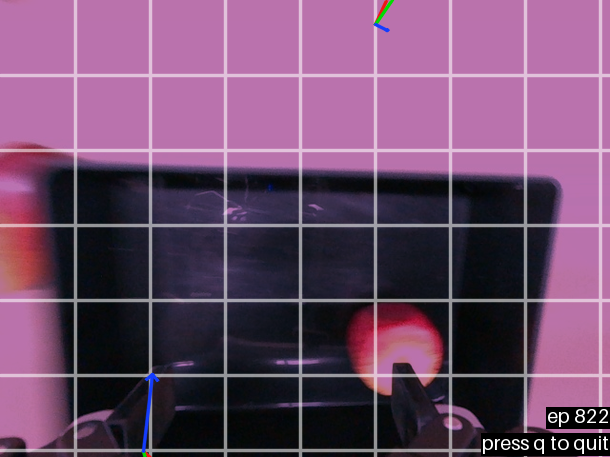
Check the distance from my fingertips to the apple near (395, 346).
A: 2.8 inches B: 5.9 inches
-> B
